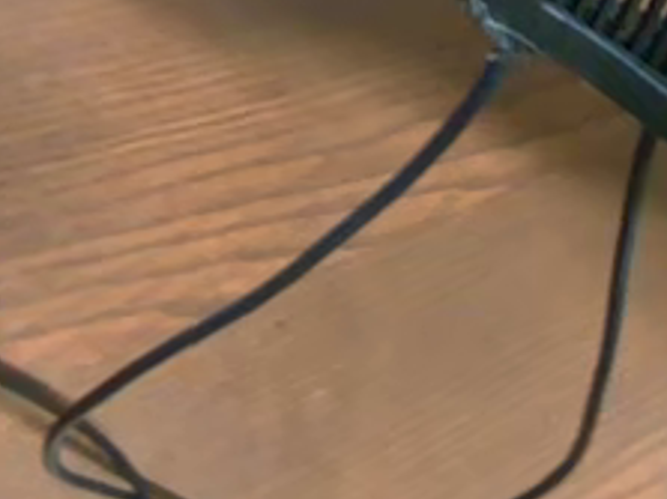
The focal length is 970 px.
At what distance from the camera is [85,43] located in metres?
0.464

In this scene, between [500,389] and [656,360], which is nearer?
[500,389]

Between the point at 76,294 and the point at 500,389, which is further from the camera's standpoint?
the point at 500,389

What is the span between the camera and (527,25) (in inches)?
7.45

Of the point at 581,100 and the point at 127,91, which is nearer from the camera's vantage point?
the point at 127,91

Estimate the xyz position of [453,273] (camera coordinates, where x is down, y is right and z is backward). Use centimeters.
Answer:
(1.2, 6.3, -50.4)

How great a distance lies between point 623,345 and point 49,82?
0.329m

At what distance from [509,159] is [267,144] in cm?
14.7

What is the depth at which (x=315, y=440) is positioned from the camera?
0.443m

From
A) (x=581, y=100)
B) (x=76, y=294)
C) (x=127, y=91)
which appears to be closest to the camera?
(x=76, y=294)

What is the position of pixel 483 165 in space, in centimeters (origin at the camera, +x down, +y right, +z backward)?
(-4.7, 8.4, -53.9)

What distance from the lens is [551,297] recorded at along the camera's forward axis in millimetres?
526

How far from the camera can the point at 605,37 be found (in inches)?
7.60

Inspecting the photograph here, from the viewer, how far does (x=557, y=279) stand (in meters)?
0.531

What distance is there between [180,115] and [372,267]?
0.120 meters

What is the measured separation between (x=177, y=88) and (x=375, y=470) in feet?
0.671

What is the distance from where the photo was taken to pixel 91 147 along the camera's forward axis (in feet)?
1.467

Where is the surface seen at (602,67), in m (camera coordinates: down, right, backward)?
(-0.037, 0.055, -0.193)

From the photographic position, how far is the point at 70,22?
1.524ft

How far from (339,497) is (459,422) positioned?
0.074 metres

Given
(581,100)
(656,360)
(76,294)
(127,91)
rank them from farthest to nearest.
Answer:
(581,100) > (656,360) > (127,91) > (76,294)

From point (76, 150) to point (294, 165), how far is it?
106mm

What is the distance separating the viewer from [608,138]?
587mm
